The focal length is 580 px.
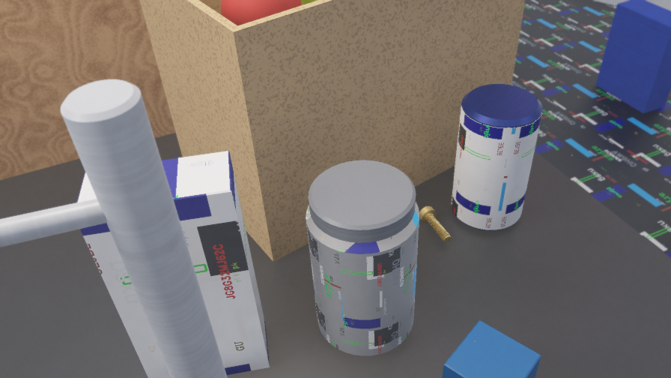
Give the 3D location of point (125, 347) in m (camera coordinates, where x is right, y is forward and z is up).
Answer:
(-0.167, 0.457, -0.126)

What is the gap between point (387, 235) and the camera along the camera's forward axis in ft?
1.186

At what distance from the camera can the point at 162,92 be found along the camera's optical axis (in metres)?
1.002

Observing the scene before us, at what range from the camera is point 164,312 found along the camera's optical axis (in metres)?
0.254

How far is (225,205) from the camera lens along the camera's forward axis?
0.331m

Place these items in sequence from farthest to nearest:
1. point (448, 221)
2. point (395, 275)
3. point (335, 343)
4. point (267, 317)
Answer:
point (448, 221)
point (267, 317)
point (335, 343)
point (395, 275)

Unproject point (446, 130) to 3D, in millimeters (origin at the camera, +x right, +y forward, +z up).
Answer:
(111, 575, 59)

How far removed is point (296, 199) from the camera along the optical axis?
498 mm

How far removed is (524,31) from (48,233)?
2.793 metres

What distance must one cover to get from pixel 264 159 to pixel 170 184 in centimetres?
12.9

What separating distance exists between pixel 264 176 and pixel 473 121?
6.94 inches

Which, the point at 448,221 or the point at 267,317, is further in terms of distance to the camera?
the point at 448,221

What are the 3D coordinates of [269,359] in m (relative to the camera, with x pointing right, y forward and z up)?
(-0.050, 0.441, -0.131)

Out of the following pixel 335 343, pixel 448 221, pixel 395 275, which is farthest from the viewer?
pixel 448 221

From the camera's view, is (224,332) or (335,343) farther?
(335,343)

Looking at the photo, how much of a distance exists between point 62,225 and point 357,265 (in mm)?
196

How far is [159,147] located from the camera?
671 mm

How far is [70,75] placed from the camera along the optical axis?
92.1 cm

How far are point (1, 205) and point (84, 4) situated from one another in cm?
39.9

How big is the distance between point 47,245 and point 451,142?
41.0 centimetres

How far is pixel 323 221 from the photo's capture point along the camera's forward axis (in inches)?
14.32

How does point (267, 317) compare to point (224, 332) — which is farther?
point (267, 317)

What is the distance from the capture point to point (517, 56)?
2527 millimetres
